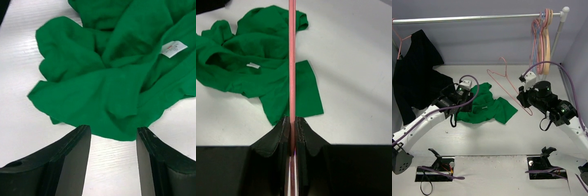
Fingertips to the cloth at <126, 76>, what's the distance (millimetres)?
approx 71 mm

